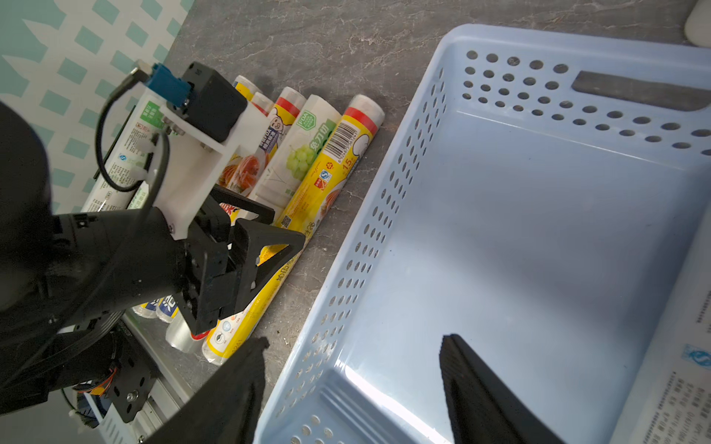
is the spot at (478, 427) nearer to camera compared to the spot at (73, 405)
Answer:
Yes
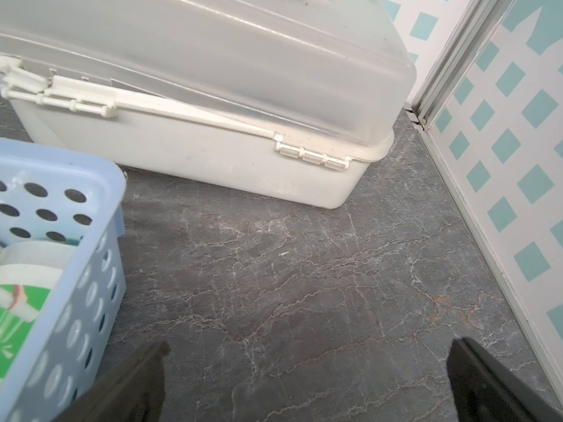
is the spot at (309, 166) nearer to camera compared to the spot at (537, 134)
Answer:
Yes
